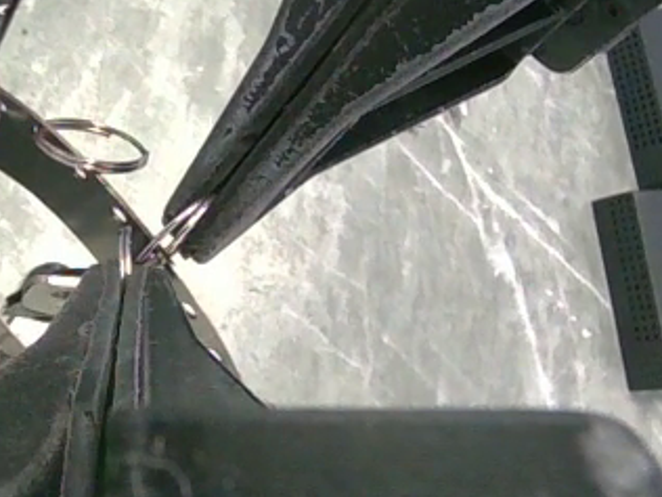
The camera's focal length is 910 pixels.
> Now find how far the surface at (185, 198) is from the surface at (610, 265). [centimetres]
38.6 cm
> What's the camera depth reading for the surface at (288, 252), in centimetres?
39.4 cm
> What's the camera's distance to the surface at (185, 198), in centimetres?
15.9 cm
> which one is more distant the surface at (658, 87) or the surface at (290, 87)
The surface at (658, 87)
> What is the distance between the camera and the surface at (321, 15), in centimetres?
14.1 cm
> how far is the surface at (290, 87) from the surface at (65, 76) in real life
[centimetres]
22.6 cm
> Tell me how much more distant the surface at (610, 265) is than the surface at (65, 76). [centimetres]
16.0 cm
